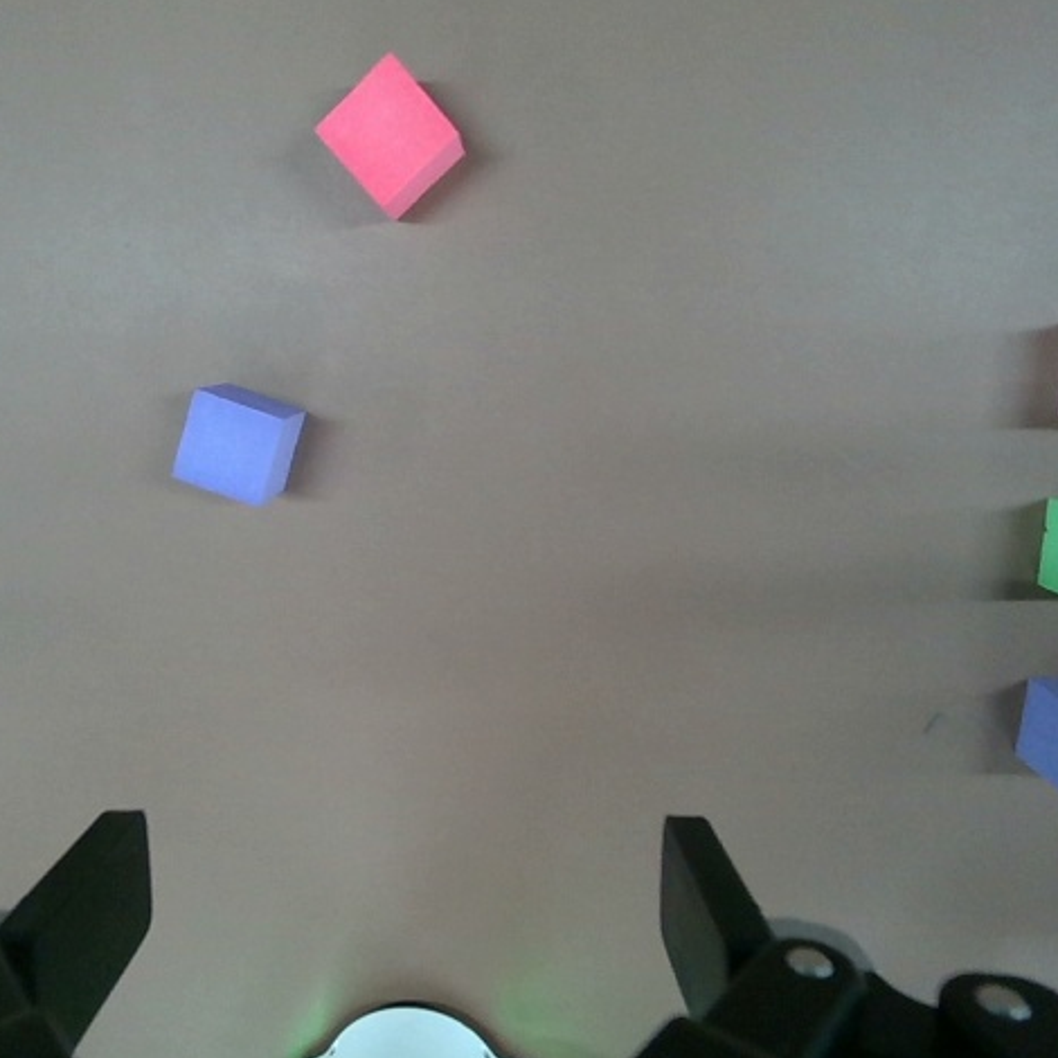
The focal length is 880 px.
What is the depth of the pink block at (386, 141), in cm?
49.8
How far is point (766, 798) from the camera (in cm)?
64.4
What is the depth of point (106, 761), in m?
0.67
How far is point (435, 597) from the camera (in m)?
0.62
